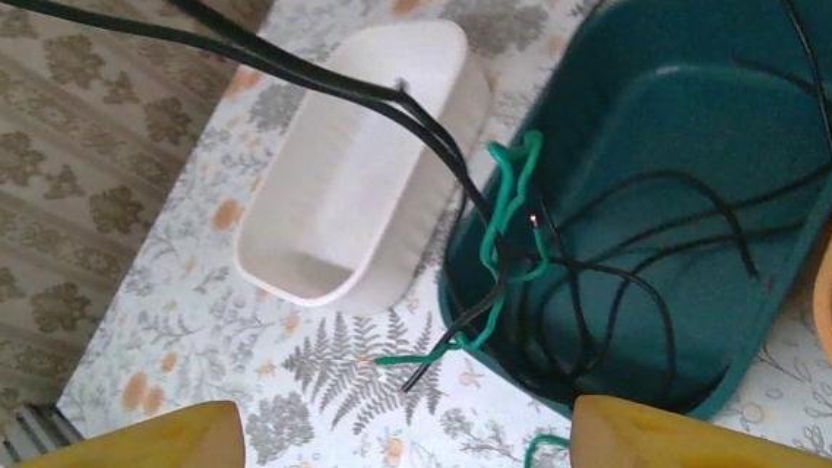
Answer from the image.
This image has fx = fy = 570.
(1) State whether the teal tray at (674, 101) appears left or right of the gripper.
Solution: right
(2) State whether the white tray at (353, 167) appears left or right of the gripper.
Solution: left
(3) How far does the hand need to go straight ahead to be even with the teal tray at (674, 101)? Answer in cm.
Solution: 29.1 cm
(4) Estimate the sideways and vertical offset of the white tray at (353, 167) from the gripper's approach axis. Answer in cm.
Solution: left 4.2 cm / down 11.6 cm
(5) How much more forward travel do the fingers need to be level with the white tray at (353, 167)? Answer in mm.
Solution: 426 mm
